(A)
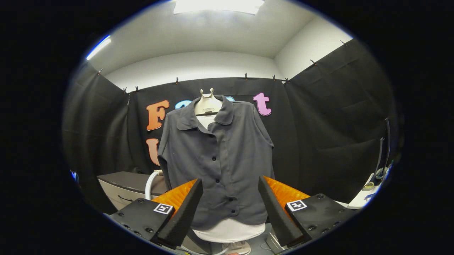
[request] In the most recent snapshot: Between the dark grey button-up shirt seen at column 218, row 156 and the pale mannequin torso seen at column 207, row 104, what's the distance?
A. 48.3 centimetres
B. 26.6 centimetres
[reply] B
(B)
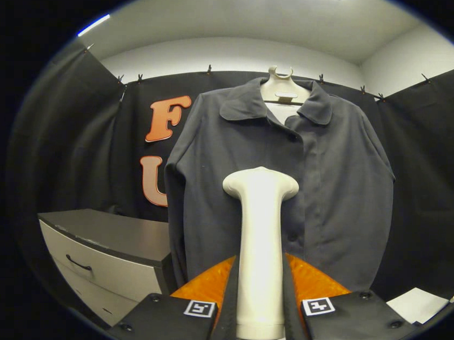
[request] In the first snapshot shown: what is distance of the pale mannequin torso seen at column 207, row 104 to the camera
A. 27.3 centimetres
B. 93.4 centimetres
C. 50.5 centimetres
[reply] C
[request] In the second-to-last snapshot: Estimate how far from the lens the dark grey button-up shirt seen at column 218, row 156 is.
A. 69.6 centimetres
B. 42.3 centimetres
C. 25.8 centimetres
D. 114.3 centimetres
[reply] B
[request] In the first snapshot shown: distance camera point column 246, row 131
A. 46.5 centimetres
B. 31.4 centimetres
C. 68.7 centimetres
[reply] A
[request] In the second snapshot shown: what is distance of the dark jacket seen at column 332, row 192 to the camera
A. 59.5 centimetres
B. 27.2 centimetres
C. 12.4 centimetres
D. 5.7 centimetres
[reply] B
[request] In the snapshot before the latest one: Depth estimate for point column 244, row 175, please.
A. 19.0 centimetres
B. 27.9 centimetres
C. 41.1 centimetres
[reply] C
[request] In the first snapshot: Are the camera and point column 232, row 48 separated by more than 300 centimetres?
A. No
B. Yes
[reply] A
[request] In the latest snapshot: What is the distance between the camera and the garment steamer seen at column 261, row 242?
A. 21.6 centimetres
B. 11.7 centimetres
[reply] B
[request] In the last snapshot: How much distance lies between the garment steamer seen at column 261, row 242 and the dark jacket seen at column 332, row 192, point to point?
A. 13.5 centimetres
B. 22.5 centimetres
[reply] B
